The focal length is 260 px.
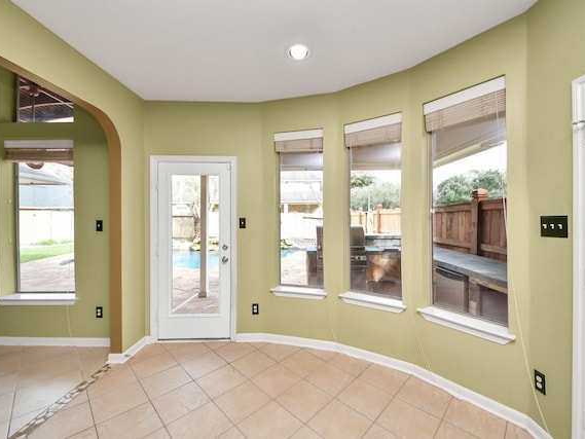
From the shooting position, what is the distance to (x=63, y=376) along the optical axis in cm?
229

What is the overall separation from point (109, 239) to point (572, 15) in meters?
3.72

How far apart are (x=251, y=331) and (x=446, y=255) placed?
2.08 m

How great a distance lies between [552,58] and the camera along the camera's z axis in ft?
4.67

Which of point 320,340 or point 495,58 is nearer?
point 495,58

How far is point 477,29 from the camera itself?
5.58 ft

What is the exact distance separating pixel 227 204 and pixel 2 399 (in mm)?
2258

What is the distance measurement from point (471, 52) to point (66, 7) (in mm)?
2588

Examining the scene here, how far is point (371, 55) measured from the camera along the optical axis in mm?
1981

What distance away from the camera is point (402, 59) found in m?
2.03

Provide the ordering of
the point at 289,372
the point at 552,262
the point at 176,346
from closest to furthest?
the point at 552,262 → the point at 289,372 → the point at 176,346

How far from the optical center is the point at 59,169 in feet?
9.59

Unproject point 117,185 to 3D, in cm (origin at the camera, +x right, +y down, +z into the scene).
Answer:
(-162, -32, 249)

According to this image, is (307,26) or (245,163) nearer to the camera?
(307,26)

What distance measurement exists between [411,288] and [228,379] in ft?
5.59

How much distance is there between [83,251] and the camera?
9.17ft

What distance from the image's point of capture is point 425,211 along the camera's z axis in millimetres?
2106

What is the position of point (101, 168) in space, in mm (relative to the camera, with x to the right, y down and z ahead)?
(-1967, -529, 2766)

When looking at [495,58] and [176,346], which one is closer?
[495,58]

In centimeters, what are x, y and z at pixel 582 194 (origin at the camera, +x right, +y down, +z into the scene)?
(146, -12, 127)

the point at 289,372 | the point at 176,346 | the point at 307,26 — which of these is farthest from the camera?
the point at 176,346

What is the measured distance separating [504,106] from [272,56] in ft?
5.42

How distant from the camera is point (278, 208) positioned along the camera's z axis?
2869mm
